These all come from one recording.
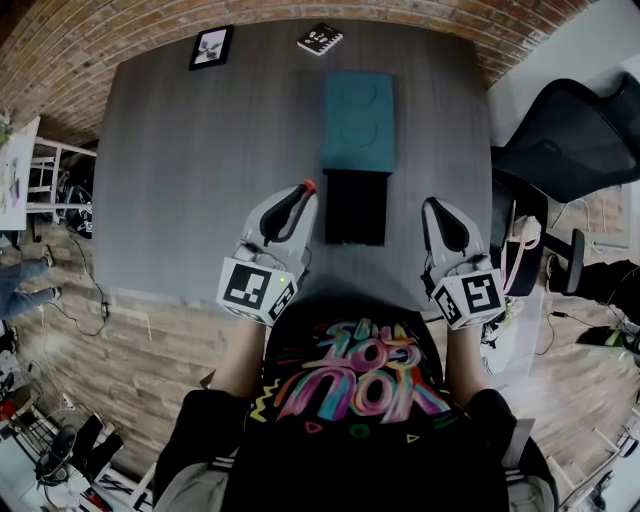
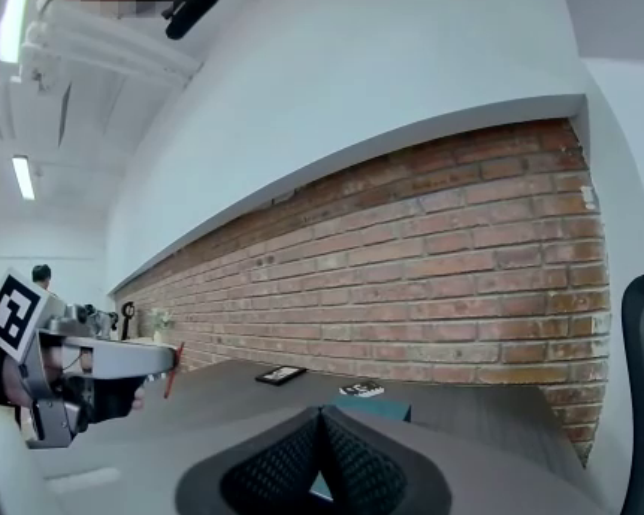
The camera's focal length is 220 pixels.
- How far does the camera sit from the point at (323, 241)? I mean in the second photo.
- 30.0 in.
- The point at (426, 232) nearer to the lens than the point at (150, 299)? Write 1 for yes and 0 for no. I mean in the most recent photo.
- 1
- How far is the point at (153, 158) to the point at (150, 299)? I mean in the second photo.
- 51.7 in.
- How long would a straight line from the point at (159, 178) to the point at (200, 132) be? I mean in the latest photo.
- 26.4 in.
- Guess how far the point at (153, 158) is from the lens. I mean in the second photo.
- 66.4 in.
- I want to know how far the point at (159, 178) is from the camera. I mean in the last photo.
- 58.6 in.
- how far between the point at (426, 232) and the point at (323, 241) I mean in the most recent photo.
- 13.0 in.
